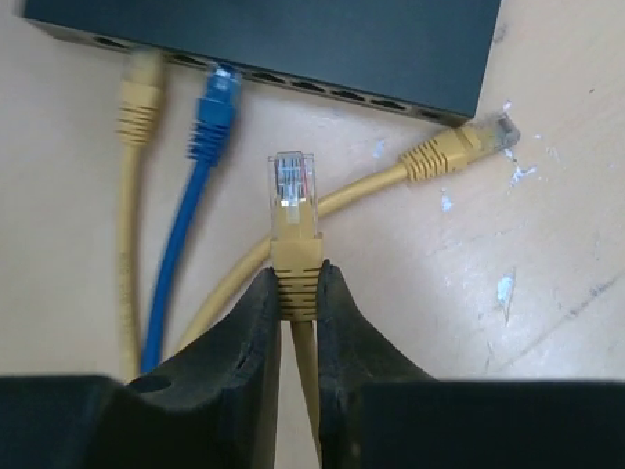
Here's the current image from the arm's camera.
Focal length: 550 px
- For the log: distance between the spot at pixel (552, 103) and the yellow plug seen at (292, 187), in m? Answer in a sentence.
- The real-world distance between the spot at pixel (552, 103) and the yellow plug seen at (292, 187) is approximately 0.120 m.
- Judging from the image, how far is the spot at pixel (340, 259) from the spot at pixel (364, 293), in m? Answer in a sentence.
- The spot at pixel (340, 259) and the spot at pixel (364, 293) are 0.016 m apart.
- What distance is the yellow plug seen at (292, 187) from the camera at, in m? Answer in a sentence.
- Relative to the camera, the yellow plug seen at (292, 187) sits at a depth of 0.135 m.
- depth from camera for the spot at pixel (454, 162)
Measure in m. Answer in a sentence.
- Relative to the camera, the spot at pixel (454, 162) sits at a depth of 0.194 m.
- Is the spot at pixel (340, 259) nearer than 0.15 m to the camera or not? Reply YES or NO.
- NO
